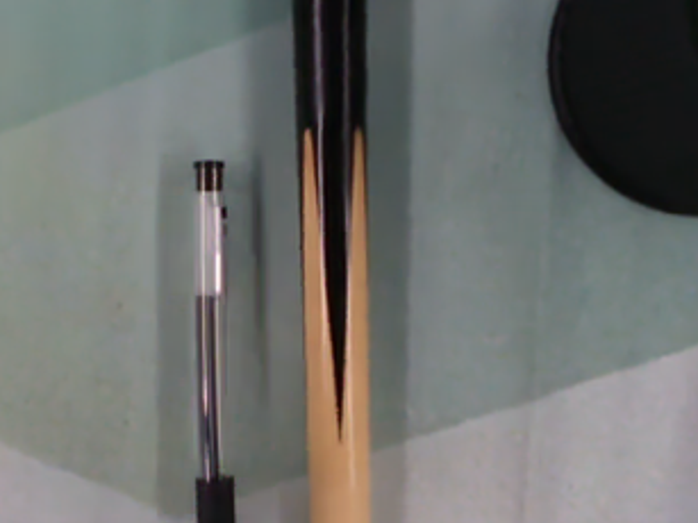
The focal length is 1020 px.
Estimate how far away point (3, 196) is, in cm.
27.4
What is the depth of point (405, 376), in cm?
27.9
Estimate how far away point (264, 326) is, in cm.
27.7
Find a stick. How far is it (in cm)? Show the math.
Pixel: (335, 389)
Endpoints: (303, 232), (364, 231)
Size in pixels = √((364 − 303)² + (232 − 231)²) = 61 px
Real size ≈ 1.6 cm
Distance = focal length × real size / size in pixels = 1020 × 1.6 / 61 = 26.8 cm
